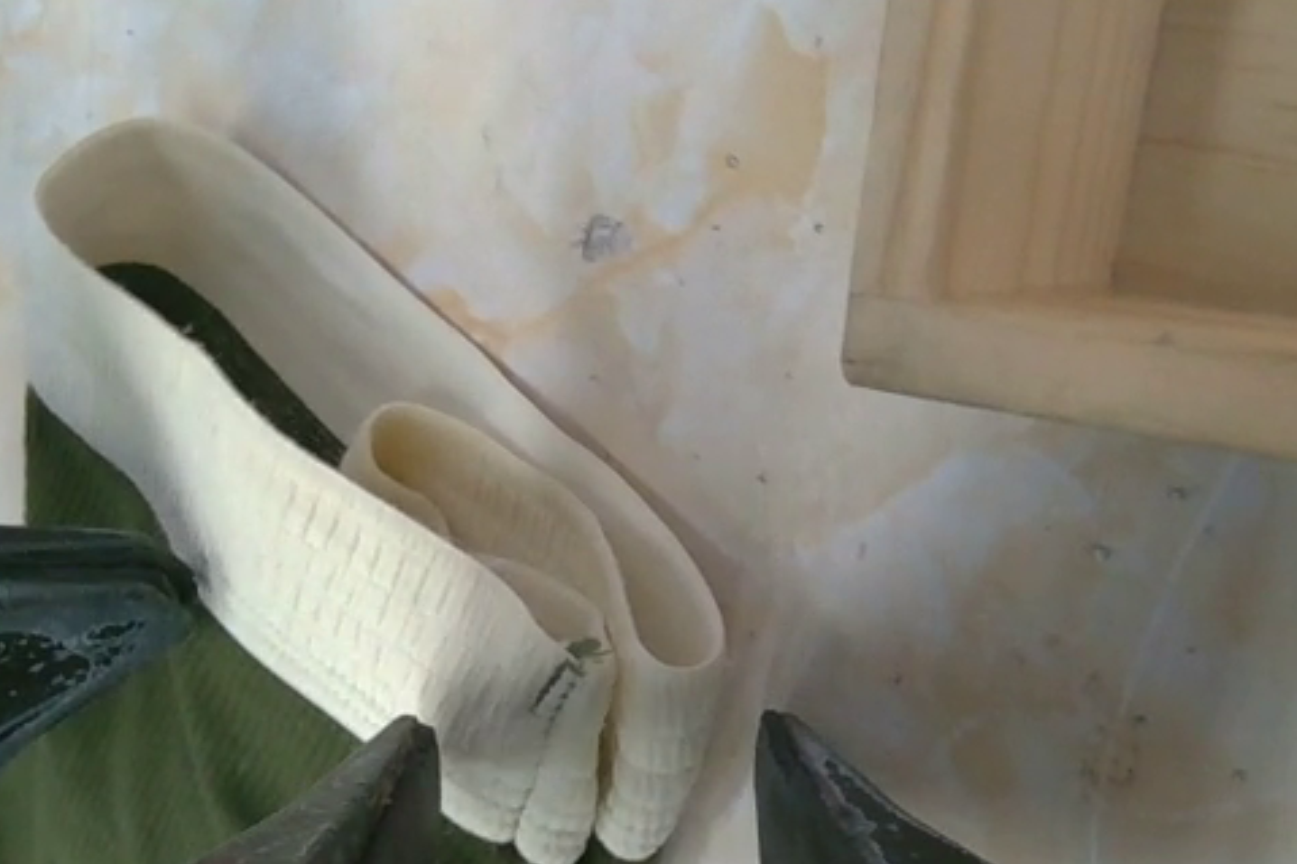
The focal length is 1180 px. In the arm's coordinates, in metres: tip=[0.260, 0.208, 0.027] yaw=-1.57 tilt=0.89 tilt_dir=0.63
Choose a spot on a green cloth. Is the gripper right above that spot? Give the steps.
Green cloth: at (188, 754)
Going straight down, the gripper lands at: (600, 741)
Offset right in the picture ≈ -0.079 m
Offset up in the picture ≈ -0.017 m
Picture right, in the arm's axes = (cos(yaw), sin(yaw)) = (cos(-1.57), sin(-1.57)) = (0.001, -1.000)
Picture up, in the arm's axes = (-sin(yaw), cos(yaw)) = (1.000, 0.001)
Move = offset right × picture right + offset up × picture up = -0.079 × (0.001, -1.000) + (-0.017) × (1.000, 0.001) = (-0.017, 0.079) m
Goal = tip + move = (0.260, 0.208) + (-0.017, 0.079) = (0.243, 0.287) m
Length of the move = √((-0.017)² + 0.079²) = 0.081 m
Lined up (within 0.02 m)? 0.081 ≥ 0.02, so no
